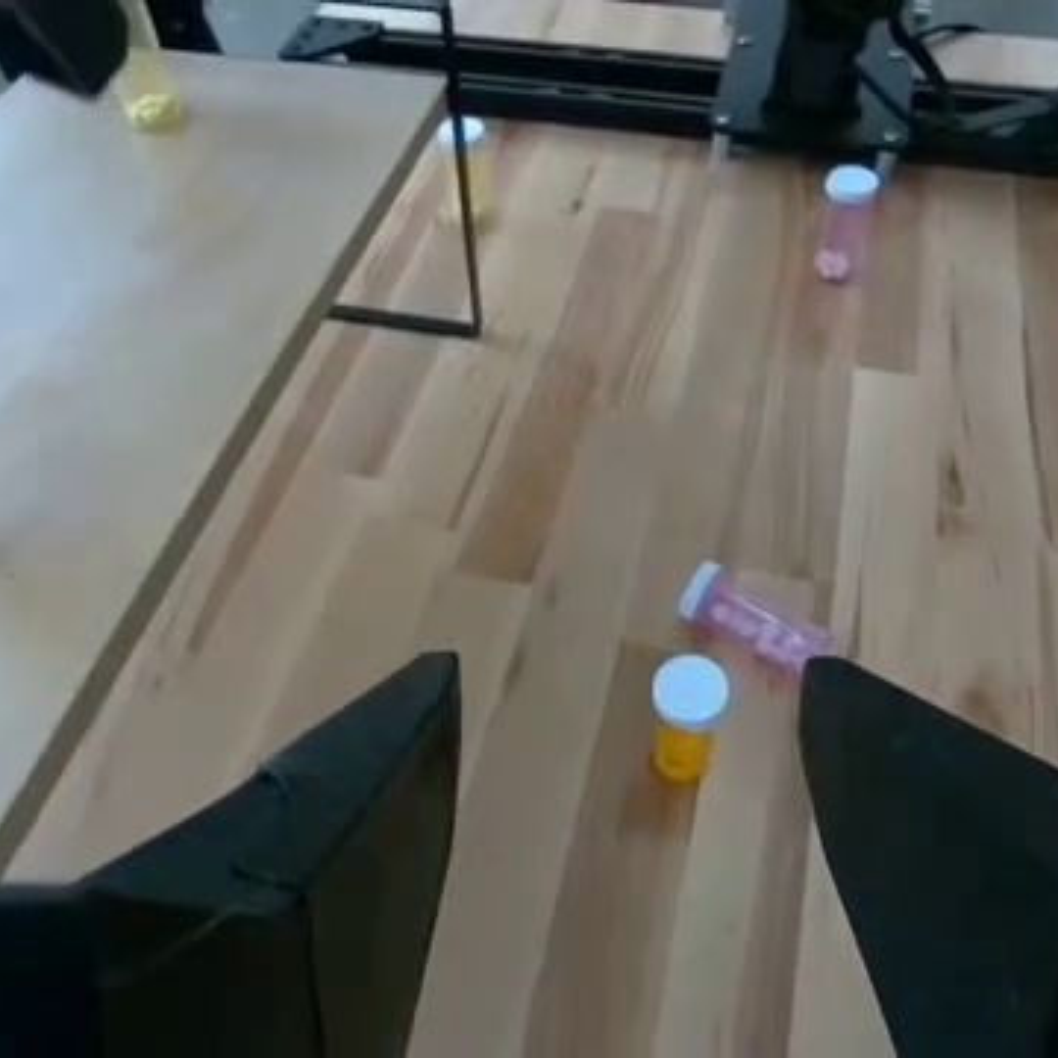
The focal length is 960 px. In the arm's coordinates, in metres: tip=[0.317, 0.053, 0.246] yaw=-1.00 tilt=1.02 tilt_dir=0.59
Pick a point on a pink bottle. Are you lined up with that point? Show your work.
Pink bottle: pixel (747, 615)
Where the gripper would land if lowered vertically: below the image
Error right in the image ~ 0.060 m
Error up in the image ~ 0.179 m
Image right, in the arm's axes = (cos(yaw), sin(yaw)) = (cos(-1.00), sin(-1.00)) = (0.540, -0.841)
Image up, in the arm's axes = (-sin(yaw), cos(yaw)) = (0.841, 0.540)
Move = error right * image right + error up * image up = 0.060 * (0.540, -0.841) + 0.179 * (0.841, 0.540) = (0.183, 0.046) m
Target = tip + move = (0.317, 0.053) + (0.183, 0.046) = (0.500, 0.099) m
Distance to move = sqrt(0.183**2 + 0.046**2) = 0.189 m
Lined up (within 0.02 m)? 0.189 >= 0.02, so no
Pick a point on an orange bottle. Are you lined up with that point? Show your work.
Orange bottle: pixel (686, 715)
Where the gripper would land if lowered vertically: below the image
Error right in the image ~ 0.024 m
Error up in the image ~ 0.106 m
Image right, in the arm's axes = (cos(yaw), sin(yaw)) = (cos(-1.00), sin(-1.00)) = (0.540, -0.841)
Image up, in the arm's axes = (-sin(yaw), cos(yaw)) = (0.841, 0.540)
Move = error right * image right + error up * image up = 0.024 * (0.540, -0.841) + 0.106 * (0.841, 0.540) = (0.102, 0.037) m
Target = tip + move = (0.317, 0.053) + (0.102, 0.037) = (0.419, 0.090) m
Distance to move = sqrt(0.102**2 + 0.037**2) = 0.109 m
Lined up (within 0.02 m)? 0.109 >= 0.02, so no
